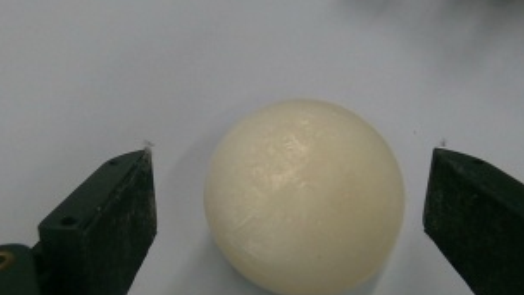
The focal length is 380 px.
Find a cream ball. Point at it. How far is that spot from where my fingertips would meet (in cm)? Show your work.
Where the fingertips would meet: at (283, 175), depth ≈ 11.4 cm
Cream ball: at (305, 197), depth ≈ 11.2 cm
Forward = object depth - fingertip depth = 11.2 - 11.4 = -0.2 cm
Right of the fingertips ≈ 0.7 cm
Down from the fingertips ≈ 0.7 cm
Total distance = √(forward² + right² + down²) = √((-0.2)² + 0.7² + 0.7²) = 1.0 cm
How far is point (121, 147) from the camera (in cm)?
16.2
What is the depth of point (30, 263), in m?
0.06
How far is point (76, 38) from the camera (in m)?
0.19
